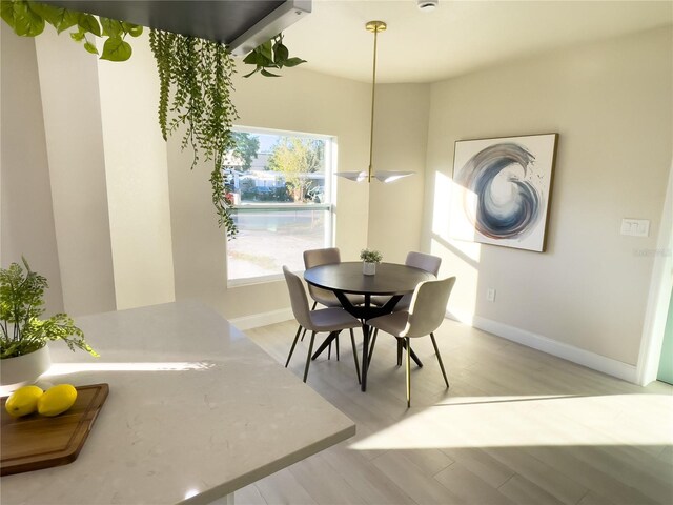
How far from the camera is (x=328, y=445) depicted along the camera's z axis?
2.82 feet

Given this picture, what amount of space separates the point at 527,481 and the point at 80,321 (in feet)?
7.45

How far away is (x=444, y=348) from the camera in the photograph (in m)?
3.42

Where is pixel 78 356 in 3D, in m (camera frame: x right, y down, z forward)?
(-0.86, 0.34, 1.22)

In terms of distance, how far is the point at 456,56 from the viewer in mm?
3219

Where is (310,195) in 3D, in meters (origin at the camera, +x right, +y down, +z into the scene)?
(-0.29, -0.64, 4.07)

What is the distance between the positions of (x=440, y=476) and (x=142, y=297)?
2288 mm

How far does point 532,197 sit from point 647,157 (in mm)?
832

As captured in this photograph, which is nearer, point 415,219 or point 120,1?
point 120,1

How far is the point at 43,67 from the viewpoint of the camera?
2125 millimetres

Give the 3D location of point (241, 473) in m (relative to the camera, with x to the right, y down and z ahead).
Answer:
(-0.19, 0.45, 0.75)

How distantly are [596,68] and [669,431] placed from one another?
8.65 ft

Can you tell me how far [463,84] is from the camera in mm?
3791

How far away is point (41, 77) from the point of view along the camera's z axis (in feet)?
7.00

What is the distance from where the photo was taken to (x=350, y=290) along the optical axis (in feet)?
8.24

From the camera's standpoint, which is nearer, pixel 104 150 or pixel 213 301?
pixel 104 150

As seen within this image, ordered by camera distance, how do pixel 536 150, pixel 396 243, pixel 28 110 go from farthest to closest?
pixel 396 243, pixel 536 150, pixel 28 110

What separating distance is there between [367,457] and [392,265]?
5.63 feet

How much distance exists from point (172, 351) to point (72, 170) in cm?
169

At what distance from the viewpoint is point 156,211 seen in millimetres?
2807

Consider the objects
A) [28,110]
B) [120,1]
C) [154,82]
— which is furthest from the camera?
[154,82]

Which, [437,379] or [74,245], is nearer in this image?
[74,245]

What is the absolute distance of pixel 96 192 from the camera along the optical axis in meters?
2.37
